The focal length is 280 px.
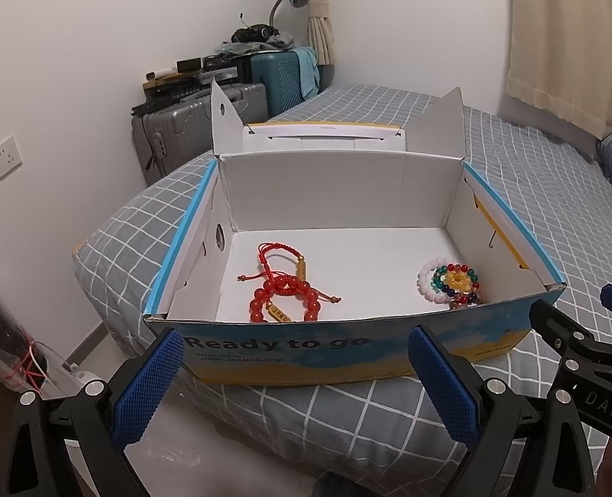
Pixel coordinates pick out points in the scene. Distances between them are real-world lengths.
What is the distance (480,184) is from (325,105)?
86.1 cm

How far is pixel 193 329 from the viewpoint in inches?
6.21

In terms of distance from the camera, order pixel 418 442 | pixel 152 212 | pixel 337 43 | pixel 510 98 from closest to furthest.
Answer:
pixel 418 442
pixel 152 212
pixel 510 98
pixel 337 43

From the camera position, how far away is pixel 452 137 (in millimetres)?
356

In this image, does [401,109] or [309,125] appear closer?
[309,125]

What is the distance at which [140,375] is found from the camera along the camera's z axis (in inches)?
2.85

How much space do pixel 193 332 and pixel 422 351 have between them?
0.438 ft

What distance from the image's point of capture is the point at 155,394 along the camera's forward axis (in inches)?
3.12

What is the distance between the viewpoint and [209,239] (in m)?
0.288

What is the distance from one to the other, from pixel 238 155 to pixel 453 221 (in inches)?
12.39

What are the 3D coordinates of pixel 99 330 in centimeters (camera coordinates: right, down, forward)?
(-79.3, 31.3, 82.2)

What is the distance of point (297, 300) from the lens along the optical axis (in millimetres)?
305

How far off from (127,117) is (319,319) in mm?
896

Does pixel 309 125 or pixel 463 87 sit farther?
pixel 463 87

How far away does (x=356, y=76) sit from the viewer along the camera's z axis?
1.191 meters

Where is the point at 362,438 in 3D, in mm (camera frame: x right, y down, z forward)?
(54, 175, 210)

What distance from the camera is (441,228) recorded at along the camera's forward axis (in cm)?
40.3

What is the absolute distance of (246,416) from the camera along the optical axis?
25.6cm

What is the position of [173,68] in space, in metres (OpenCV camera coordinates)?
(-0.440, -0.615, 0.723)

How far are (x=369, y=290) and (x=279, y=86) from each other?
0.951m

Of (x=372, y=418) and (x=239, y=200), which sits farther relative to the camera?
(x=239, y=200)

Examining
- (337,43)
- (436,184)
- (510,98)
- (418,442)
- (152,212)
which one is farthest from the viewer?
(337,43)

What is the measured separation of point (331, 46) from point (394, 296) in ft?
4.080
